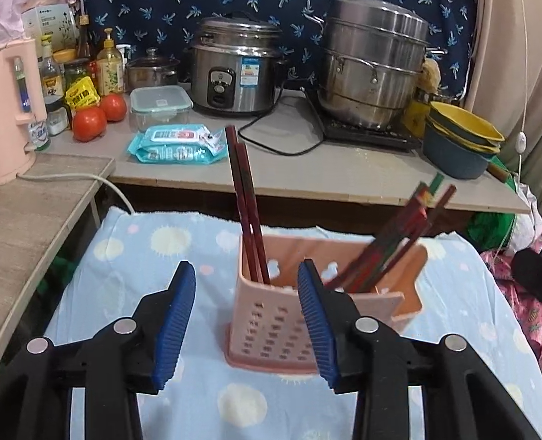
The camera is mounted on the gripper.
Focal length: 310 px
- the blue spotted cloth at pixel (244, 412) depth value: 10 inches
- the pink utensil caddy at pixel (284, 312) depth estimate: 9 inches
- camera depth of point (81, 103): 27 inches
- point (400, 386) depth from viewpoint: 2 inches
- point (162, 188) camera depth: 22 inches
- deeper object, point (300, 252) vs point (78, 143): point (78, 143)
- proximity winner point (473, 317) vs point (495, 147): point (473, 317)
